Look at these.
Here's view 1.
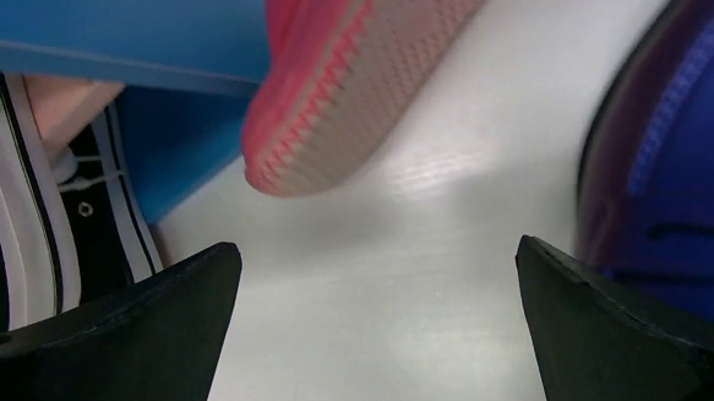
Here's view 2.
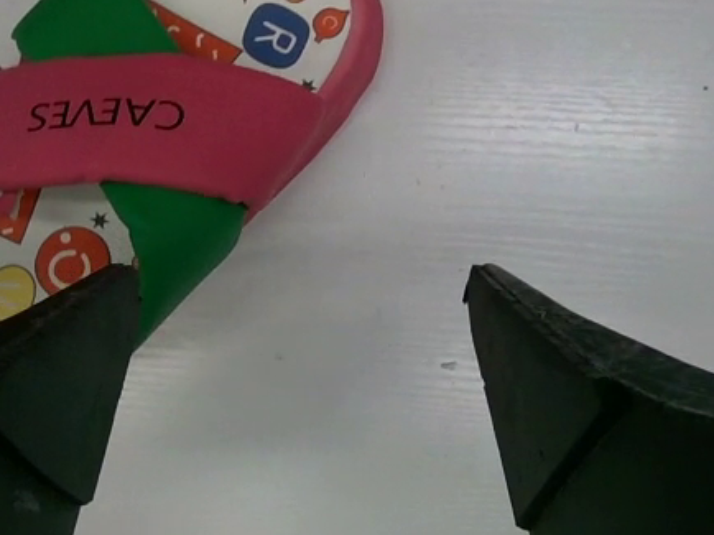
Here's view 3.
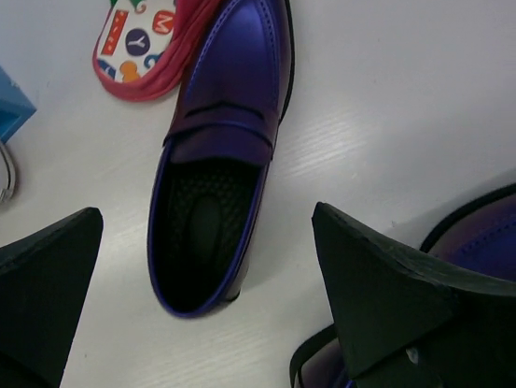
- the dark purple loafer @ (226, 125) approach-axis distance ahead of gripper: 108 mm.
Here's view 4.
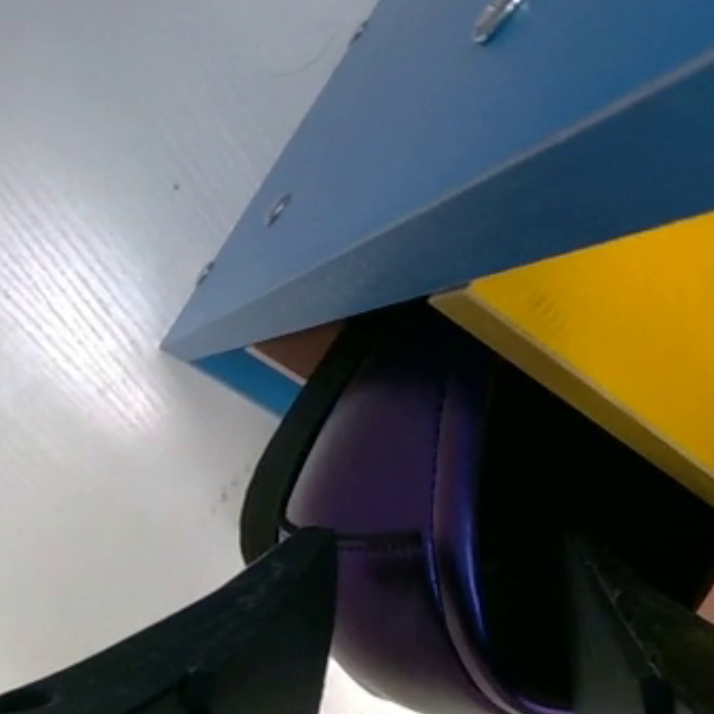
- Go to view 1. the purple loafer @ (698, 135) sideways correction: Right 118 mm.
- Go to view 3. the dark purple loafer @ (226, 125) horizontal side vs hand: Right.
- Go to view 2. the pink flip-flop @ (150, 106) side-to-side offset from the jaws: Left 44 mm.
